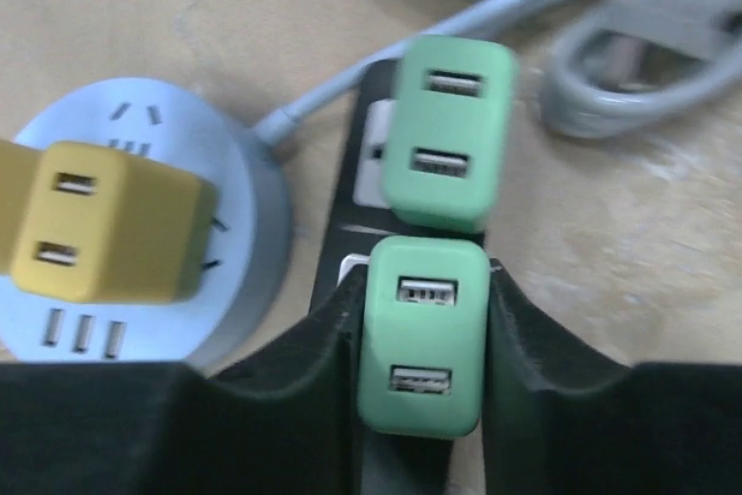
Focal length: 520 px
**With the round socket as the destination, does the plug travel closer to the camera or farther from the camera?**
farther

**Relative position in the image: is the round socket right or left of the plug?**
left

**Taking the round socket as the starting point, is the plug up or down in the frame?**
down

